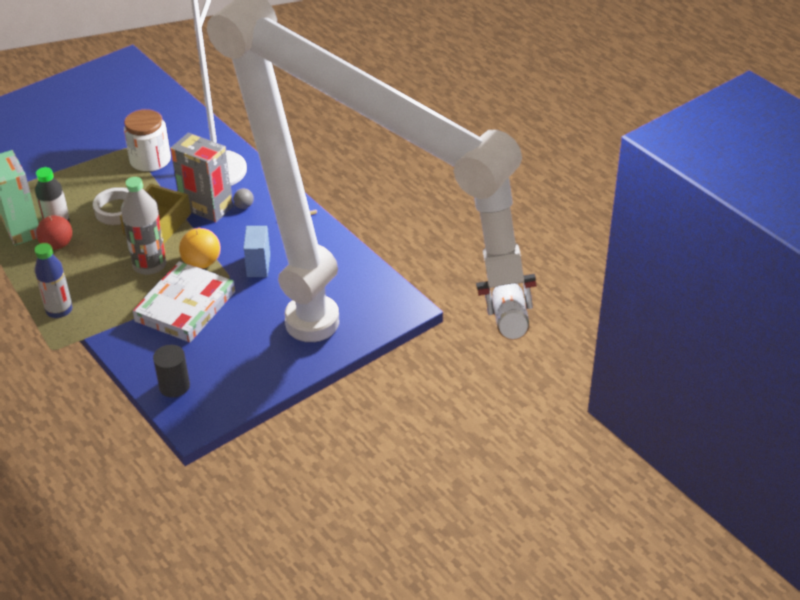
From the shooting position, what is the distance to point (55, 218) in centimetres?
266.1

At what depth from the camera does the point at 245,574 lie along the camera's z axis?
10.270 feet

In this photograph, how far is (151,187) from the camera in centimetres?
275.4

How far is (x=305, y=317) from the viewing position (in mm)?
2471

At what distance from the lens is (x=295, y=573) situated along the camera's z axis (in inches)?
123.24

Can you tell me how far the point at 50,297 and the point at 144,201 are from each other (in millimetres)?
254

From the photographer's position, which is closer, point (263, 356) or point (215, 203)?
point (263, 356)

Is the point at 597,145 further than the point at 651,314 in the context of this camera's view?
Yes

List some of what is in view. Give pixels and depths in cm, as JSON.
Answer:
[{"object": "box", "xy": [203, 175], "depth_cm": 267.0}]

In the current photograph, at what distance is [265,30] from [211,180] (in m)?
0.628

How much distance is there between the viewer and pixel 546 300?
379.9cm

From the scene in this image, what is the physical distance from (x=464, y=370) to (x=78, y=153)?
1.231m

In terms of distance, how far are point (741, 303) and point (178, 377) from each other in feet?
3.946

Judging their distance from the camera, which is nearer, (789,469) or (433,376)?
(789,469)

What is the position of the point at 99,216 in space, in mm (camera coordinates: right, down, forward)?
(-624, -173, 2742)

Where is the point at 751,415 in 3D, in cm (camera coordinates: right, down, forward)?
(77.9, 25.6, 292.7)

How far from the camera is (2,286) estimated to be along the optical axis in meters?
3.874

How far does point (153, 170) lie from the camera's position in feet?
9.415
